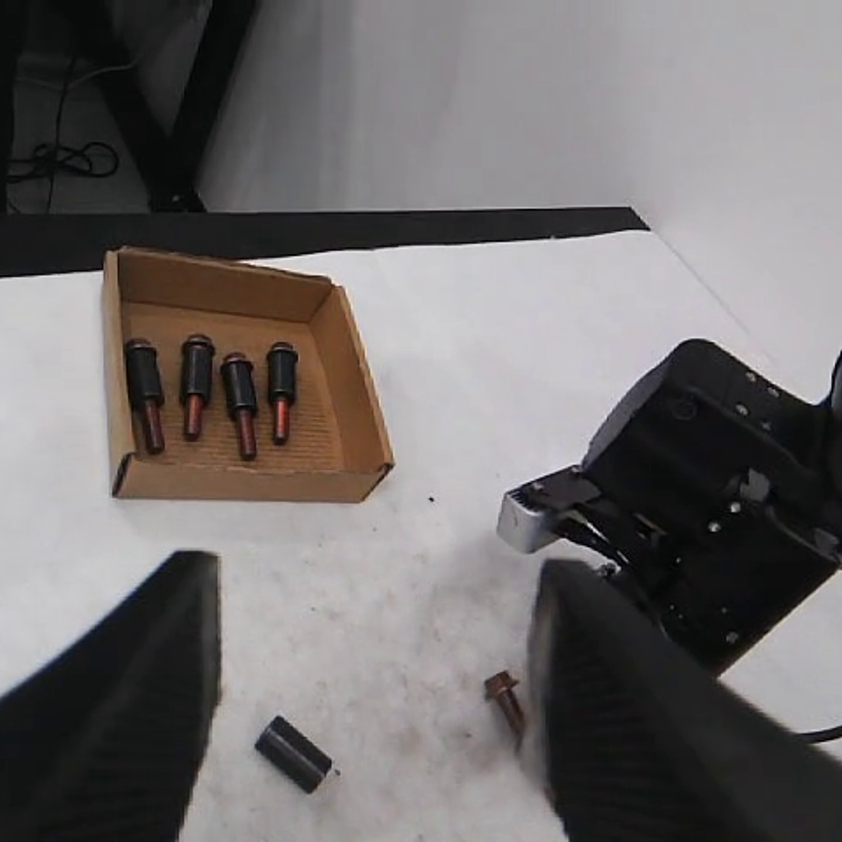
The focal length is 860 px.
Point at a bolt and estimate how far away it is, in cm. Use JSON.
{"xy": [507, 699], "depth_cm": 46.8}
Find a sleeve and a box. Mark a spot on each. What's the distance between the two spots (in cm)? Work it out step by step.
Sleeve: at (293, 751), depth ~ 39.5 cm
Box: at (248, 479), depth ~ 46.9 cm
Offset across the image ~ 11.9 cm
Depth offset = 46.9 - 39.5 = 7.4 cm
Straight-line distance = sqrt(offset across the image**2 + depth offset**2) = sqrt(11.9**2 + 7.4**2) = 14.0 cm
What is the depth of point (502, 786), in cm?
44.2
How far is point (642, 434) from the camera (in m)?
0.362
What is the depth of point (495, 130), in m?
1.075
